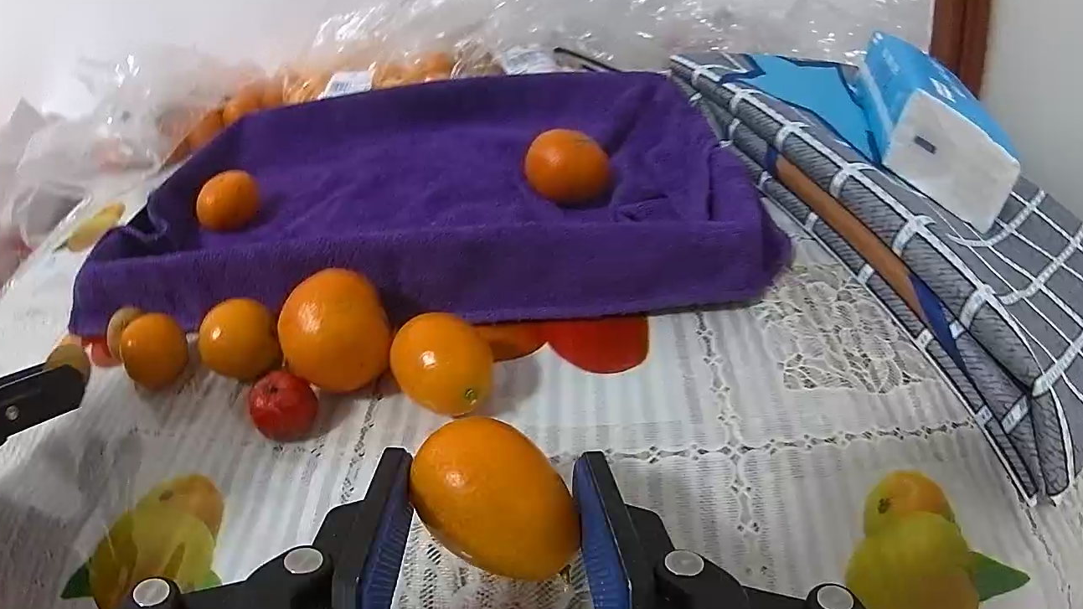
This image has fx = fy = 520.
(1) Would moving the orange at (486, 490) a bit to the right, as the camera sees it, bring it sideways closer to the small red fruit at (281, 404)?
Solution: No.
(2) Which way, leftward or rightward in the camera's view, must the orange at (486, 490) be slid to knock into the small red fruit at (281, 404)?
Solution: Leftward.
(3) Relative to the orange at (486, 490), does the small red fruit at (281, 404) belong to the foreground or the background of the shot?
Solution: The background.
